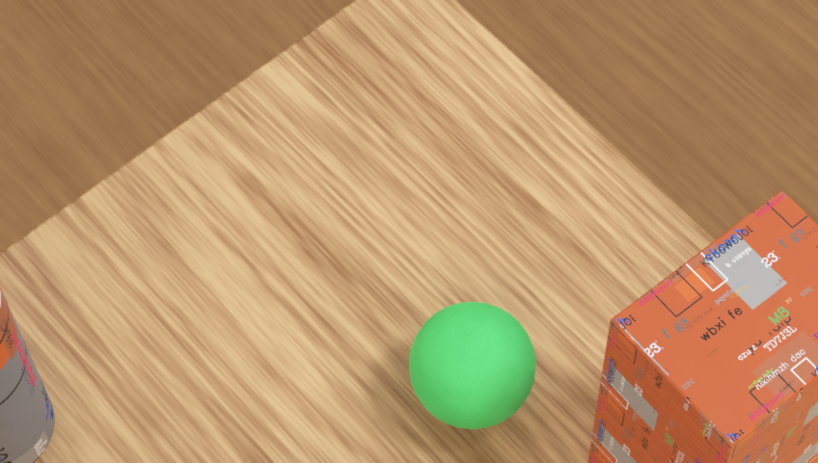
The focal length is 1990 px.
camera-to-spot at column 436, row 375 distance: 0.86 m
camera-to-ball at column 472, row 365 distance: 0.86 m
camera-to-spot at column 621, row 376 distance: 0.77 m
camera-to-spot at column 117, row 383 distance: 0.92 m
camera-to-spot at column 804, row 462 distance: 0.83 m
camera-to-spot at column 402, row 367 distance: 0.92 m
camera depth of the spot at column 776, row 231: 0.76 m
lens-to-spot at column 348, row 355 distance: 0.92 m
